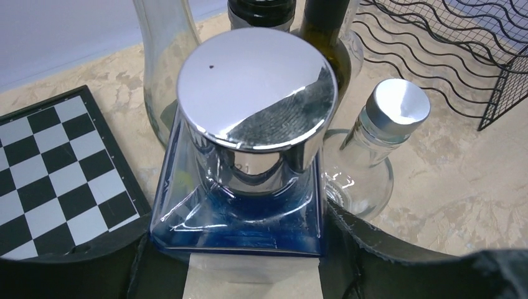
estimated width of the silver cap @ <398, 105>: 0.031 m
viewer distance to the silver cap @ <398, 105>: 0.148 m
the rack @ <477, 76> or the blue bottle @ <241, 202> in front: The blue bottle
